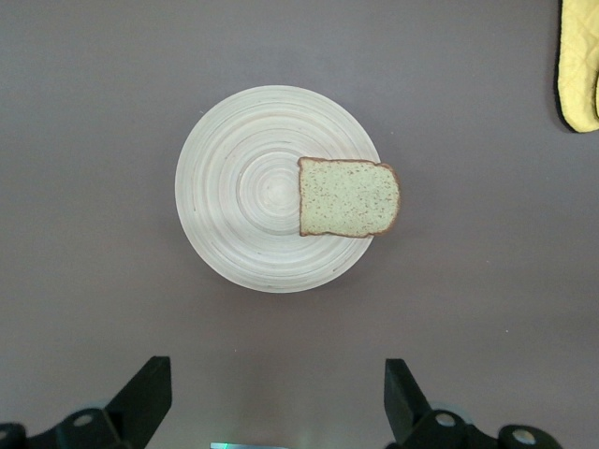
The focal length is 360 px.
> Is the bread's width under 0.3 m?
yes
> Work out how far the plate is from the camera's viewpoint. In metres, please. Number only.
0.555
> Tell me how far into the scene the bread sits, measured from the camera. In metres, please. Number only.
0.513
